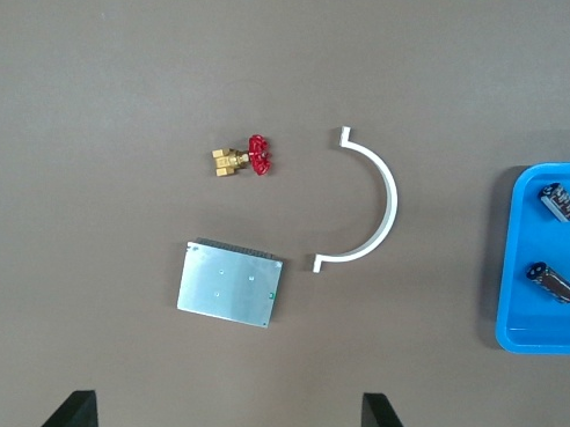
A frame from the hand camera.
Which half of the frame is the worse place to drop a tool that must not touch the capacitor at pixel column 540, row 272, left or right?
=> right
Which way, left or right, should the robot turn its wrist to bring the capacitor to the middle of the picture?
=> right
